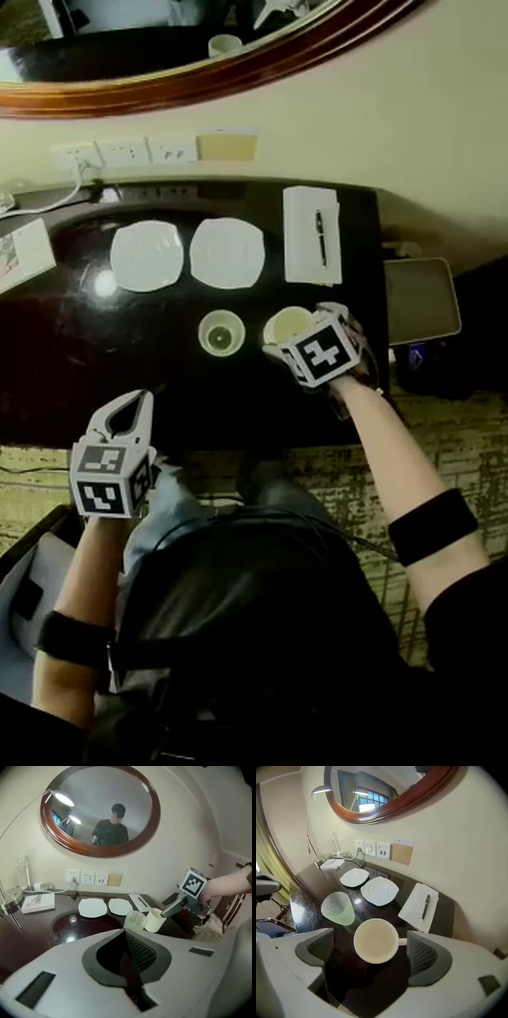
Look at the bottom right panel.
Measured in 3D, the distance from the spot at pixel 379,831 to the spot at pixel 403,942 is 45.2 centimeters.
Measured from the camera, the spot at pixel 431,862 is 28.6 centimeters away.
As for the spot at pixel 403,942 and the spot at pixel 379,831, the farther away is the spot at pixel 379,831.
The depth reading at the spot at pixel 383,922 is 14.1 centimeters.
